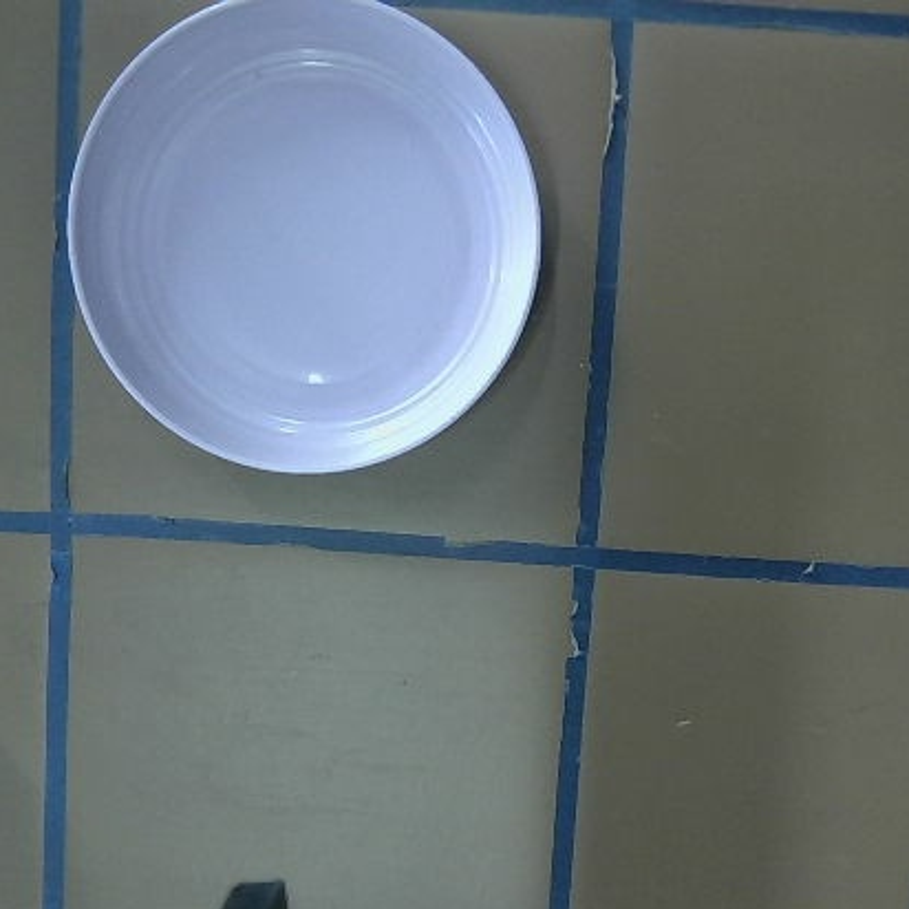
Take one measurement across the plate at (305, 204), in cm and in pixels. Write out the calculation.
Real size: about 20.0 cm
Edges: (69, 236), (539, 236)
Size in pixels = 539 - 69 = 470 px
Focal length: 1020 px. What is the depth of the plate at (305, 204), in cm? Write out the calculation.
Distance from the camera = focal length * real size / size in pixels = 1020 * 20.0 / 470 = 43.4 cm
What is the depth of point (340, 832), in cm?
48.3
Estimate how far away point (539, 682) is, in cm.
47.4
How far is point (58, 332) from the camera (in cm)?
46.3
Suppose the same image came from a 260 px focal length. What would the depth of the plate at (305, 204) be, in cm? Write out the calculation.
Distance from the camera = focal length * real size / size in pixels = 260 * 20.0 / 470 = 11.1 cm
